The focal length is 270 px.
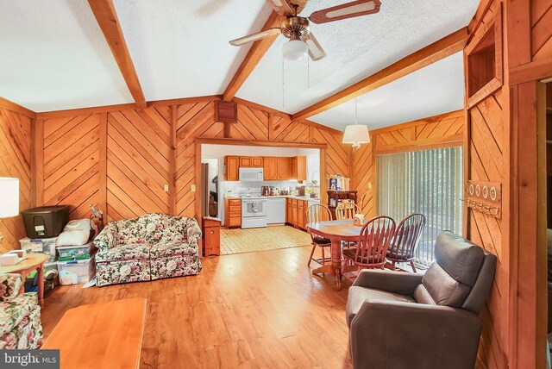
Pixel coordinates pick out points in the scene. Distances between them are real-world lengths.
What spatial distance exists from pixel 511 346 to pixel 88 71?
4.05 m

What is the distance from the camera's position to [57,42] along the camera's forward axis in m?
2.24

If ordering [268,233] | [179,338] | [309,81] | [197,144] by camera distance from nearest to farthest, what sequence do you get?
1. [179,338]
2. [309,81]
3. [197,144]
4. [268,233]

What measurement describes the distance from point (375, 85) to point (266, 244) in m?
3.69

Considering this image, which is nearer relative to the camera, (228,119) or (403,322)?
(403,322)

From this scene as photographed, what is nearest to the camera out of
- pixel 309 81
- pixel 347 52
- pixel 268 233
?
pixel 347 52

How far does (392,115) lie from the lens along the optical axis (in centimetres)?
454

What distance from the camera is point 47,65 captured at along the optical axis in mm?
2590

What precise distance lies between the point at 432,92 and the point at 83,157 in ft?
16.5

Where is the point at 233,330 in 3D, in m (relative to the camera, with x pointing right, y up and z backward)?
(-0.39, -1.34, -2.52)

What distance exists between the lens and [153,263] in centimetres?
375

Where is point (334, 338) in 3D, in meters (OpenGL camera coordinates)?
(0.51, -1.34, -2.39)

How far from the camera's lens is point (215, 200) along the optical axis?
26.7 feet

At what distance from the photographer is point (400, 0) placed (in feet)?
6.65

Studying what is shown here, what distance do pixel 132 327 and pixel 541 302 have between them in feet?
7.90

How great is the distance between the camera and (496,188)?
5.32 ft

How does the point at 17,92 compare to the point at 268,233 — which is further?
the point at 268,233

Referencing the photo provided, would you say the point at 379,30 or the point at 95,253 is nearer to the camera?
the point at 379,30

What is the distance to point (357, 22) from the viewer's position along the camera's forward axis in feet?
7.75

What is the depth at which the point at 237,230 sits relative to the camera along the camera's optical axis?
726 centimetres

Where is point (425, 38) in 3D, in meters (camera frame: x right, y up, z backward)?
(1.36, 1.33, -2.50)

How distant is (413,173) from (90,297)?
4.90m

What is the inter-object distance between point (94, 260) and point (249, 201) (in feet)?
13.4
